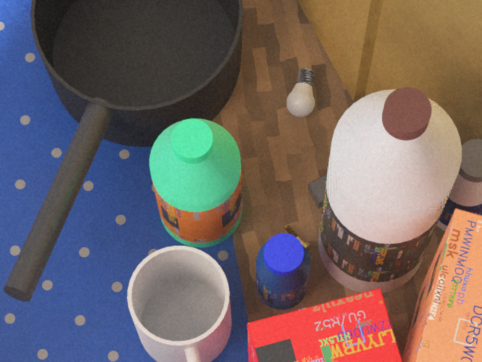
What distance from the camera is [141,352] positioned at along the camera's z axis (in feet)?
3.926

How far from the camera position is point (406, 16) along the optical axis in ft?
3.463

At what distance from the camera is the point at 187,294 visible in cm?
120.7

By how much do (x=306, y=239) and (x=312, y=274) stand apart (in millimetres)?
30

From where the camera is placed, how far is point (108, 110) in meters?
1.161

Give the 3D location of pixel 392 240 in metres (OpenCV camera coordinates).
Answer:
(0.108, 0.042, 1.051)

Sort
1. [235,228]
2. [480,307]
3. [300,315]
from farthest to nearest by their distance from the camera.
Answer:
[235,228]
[300,315]
[480,307]

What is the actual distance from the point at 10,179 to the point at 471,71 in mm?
411

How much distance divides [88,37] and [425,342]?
1.509 ft

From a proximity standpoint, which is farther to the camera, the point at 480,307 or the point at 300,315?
the point at 300,315

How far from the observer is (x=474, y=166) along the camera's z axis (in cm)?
110.1

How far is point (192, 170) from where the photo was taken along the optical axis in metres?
1.085

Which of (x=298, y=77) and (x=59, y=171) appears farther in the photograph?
(x=298, y=77)

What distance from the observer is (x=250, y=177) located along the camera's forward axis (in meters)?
1.239

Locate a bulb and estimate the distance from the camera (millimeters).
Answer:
(302, 94), 1236 millimeters

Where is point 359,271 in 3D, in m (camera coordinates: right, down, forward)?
(0.092, 0.070, 1.148)

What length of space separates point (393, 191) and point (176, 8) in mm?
380

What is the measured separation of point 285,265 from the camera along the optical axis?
3.644 ft
